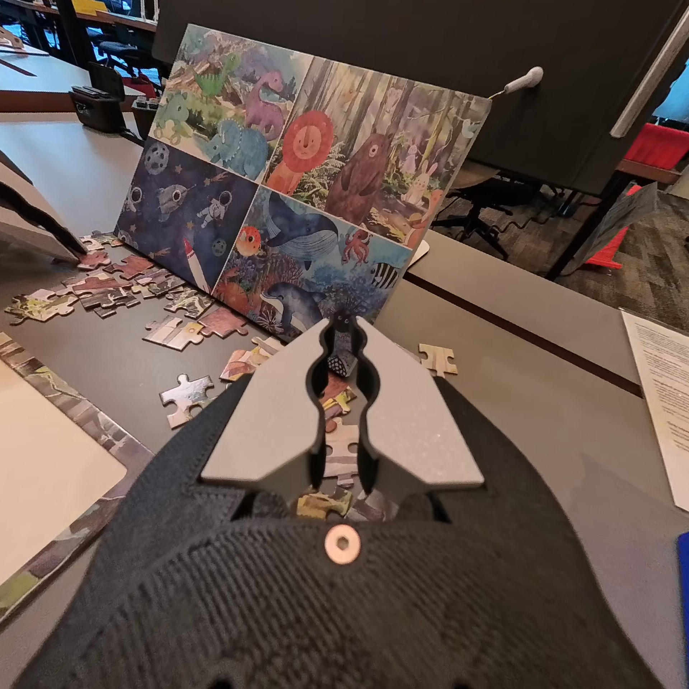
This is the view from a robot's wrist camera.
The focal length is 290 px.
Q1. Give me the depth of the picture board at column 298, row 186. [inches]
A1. 9.7 inches

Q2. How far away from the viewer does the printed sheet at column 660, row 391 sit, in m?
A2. 0.290 metres

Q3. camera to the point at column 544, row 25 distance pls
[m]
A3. 0.196 metres

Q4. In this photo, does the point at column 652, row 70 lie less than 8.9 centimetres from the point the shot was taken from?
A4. no

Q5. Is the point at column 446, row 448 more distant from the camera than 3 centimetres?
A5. yes

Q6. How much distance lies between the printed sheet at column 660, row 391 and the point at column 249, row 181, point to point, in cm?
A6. 44.9 centimetres

